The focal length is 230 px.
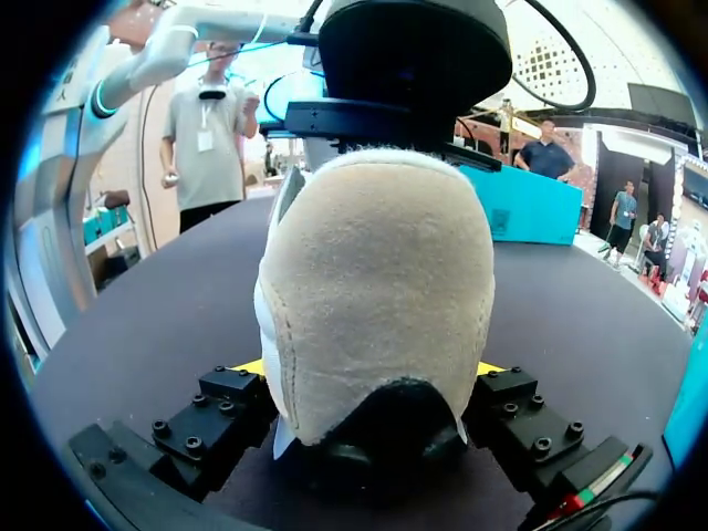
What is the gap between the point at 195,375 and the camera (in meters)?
0.12

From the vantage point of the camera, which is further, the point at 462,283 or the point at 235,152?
the point at 235,152

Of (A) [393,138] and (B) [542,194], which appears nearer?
(A) [393,138]

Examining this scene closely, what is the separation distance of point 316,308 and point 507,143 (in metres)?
6.18

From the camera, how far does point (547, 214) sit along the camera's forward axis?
363mm

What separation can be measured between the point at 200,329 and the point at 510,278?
341mm

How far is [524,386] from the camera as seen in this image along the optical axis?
6.4 centimetres

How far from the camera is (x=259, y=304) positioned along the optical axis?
0.06m

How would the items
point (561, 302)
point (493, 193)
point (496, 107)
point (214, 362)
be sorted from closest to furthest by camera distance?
point (214, 362), point (561, 302), point (493, 193), point (496, 107)

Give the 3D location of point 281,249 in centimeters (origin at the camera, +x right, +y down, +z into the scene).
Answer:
(-2.3, -0.6, 5.8)

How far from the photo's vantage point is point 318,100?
0.09 meters

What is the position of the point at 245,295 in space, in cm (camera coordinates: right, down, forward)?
(-12.6, 2.4, 21.1)

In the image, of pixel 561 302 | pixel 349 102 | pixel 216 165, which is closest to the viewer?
pixel 349 102

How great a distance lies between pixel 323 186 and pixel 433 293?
3.9 centimetres

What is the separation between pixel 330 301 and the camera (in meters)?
0.06

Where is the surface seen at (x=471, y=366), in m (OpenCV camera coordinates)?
(0.031, 0.028, 0.061)

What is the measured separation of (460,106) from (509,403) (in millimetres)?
126

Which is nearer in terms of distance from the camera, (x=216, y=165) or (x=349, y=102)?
(x=349, y=102)

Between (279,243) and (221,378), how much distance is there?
0.186 ft

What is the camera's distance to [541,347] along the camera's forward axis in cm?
14.6

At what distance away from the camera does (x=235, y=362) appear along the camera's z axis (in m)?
0.14

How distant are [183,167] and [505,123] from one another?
6235 mm

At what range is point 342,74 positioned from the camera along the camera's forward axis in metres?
0.07
